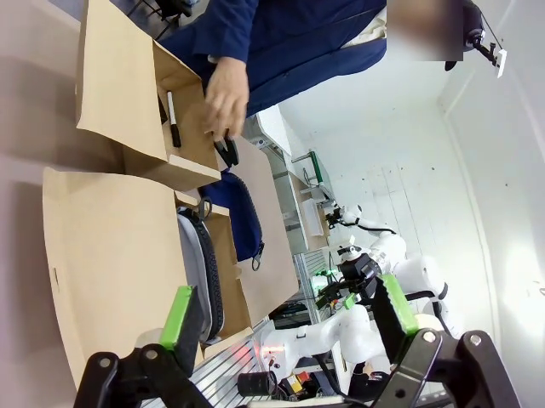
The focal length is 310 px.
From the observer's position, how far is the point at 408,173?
11.522 ft

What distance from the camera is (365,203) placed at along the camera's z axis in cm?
360.9

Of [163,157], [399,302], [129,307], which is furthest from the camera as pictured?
[163,157]

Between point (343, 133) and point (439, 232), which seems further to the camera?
point (343, 133)

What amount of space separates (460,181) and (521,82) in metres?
1.575

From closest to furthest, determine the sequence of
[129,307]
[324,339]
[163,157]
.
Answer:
[129,307], [163,157], [324,339]

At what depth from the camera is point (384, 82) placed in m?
3.081

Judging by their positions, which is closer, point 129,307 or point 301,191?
point 129,307

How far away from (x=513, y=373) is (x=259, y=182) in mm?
3798

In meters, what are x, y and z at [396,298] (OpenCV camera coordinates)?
(0.050, 0.036, 0.114)

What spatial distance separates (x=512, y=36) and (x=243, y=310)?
3.037m

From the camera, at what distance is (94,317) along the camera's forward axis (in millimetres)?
248

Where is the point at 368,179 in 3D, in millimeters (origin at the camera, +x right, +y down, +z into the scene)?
(1172, -352, 3645)

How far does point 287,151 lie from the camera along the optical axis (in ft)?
5.726

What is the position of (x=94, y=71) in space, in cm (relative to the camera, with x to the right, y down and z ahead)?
(-18.9, -14.6, 26.9)

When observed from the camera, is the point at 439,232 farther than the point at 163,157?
Yes

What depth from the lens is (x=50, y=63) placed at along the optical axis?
0.327 metres

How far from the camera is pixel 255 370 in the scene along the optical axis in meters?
0.945

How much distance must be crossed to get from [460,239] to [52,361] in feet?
12.550

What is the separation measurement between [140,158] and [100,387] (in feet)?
1.384

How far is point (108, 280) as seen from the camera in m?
0.280

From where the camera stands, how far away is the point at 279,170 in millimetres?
2815

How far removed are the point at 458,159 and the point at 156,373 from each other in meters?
4.082
